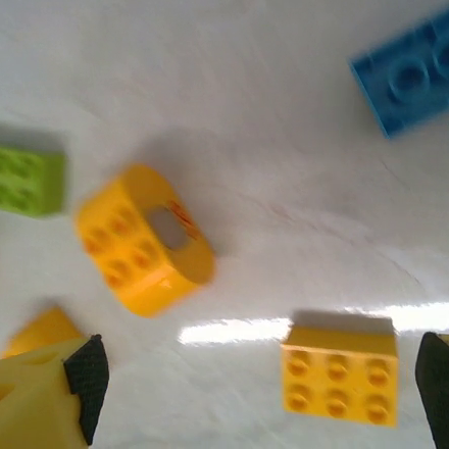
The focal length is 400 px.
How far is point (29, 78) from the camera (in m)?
0.21
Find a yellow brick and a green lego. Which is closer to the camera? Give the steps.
Yellow brick: at (339, 375), depth ≈ 16.6 cm
Green lego: at (8, 179), depth ≈ 19.9 cm
Comparison: 16.6 < 19.9
Closer to the camera: yellow brick
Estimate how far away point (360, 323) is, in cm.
18.0
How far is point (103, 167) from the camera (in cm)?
20.4
